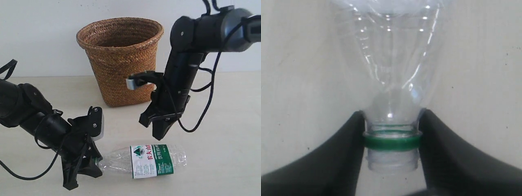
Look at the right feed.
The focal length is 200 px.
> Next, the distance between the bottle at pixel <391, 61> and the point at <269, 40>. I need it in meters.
0.090 m
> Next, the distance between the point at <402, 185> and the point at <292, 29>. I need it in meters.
0.135 m
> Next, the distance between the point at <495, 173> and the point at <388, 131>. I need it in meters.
0.057 m
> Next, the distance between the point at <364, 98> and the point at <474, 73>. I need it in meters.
0.081 m
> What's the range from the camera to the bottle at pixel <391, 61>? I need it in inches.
5.4 in
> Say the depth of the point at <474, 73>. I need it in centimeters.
14.6 cm
